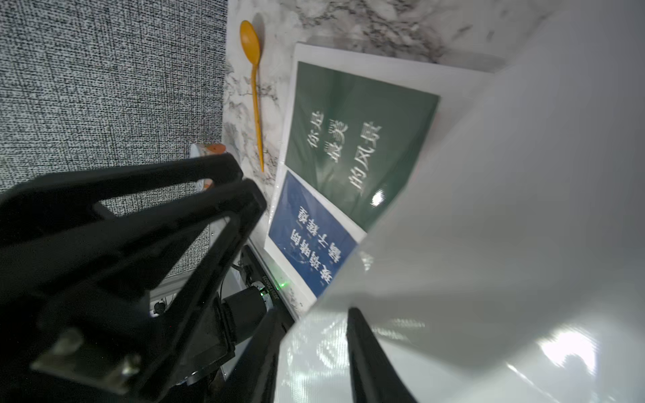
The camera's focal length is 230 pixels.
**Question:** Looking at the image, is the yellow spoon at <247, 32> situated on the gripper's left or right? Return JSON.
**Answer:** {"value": "left"}

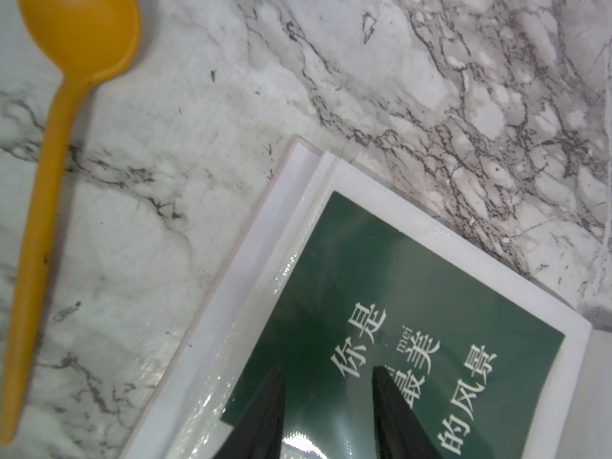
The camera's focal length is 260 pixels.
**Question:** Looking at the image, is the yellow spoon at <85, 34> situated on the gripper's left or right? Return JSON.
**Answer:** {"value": "left"}

